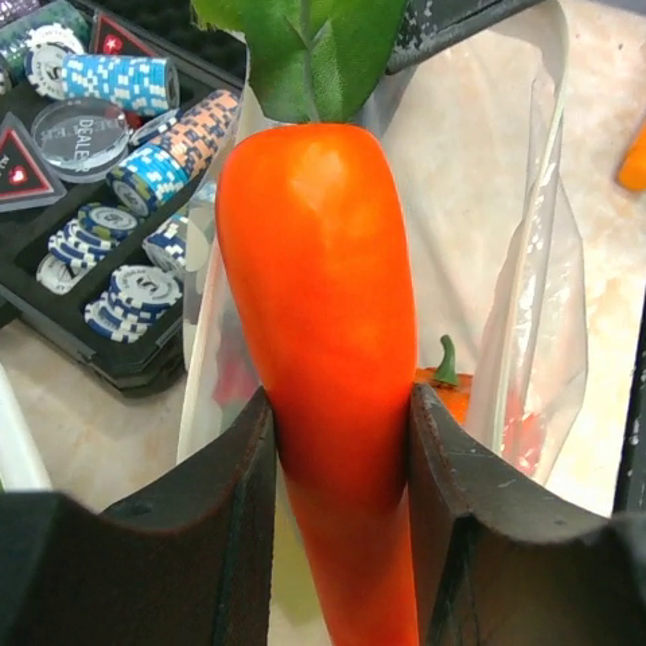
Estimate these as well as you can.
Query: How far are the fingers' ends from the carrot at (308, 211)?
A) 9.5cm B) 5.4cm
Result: B
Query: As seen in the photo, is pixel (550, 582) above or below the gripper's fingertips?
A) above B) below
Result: B
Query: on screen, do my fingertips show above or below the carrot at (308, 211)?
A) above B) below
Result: B
